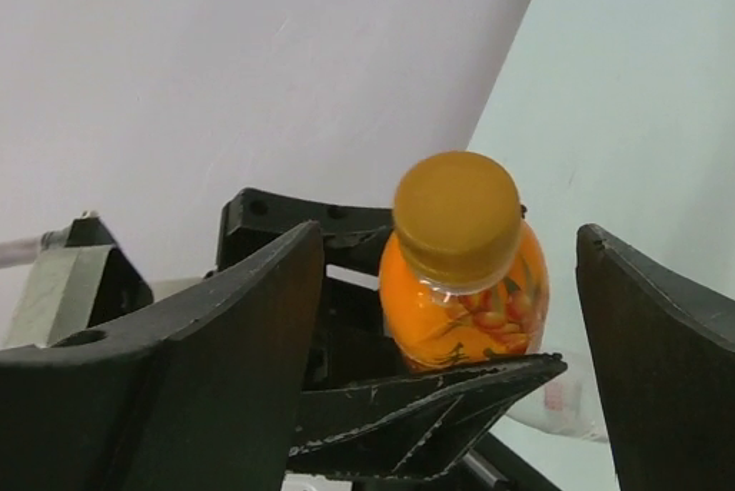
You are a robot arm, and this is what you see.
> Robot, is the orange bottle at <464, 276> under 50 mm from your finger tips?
Yes
